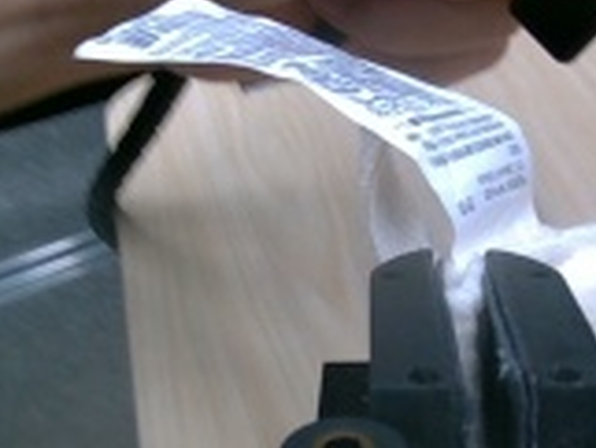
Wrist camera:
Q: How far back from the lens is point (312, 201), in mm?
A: Roughly 301mm
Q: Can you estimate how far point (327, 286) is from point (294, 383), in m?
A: Roughly 0.038m
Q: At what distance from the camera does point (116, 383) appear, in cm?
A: Roughly 113.7cm
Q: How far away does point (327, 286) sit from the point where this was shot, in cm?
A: Roughly 26.9cm
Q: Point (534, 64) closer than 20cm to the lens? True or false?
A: False
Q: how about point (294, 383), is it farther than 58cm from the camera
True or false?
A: False
